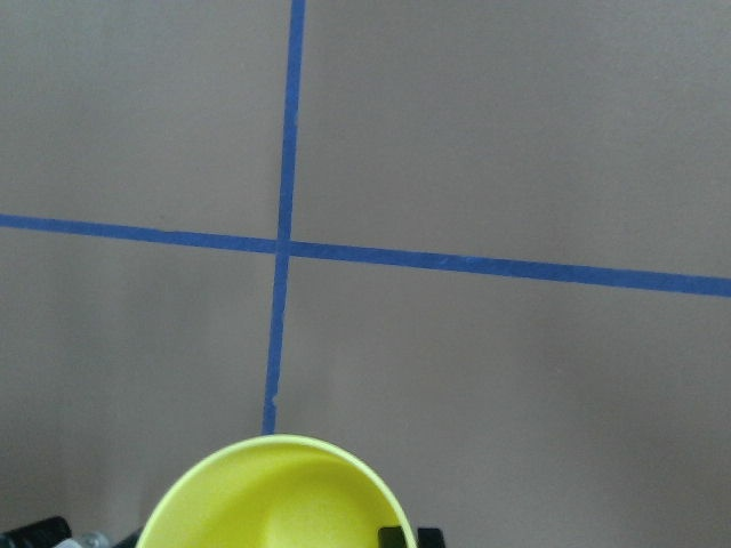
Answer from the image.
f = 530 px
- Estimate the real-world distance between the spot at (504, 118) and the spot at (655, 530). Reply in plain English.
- Going straight from the spot at (504, 118) to the spot at (655, 530) covers 24.9 cm.
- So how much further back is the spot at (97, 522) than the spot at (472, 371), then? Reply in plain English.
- The offset in depth of the spot at (97, 522) relative to the spot at (472, 371) is 9.5 cm.
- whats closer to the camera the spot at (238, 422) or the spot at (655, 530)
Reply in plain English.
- The nearer to the camera, of the spot at (238, 422) and the spot at (655, 530), is the spot at (655, 530).
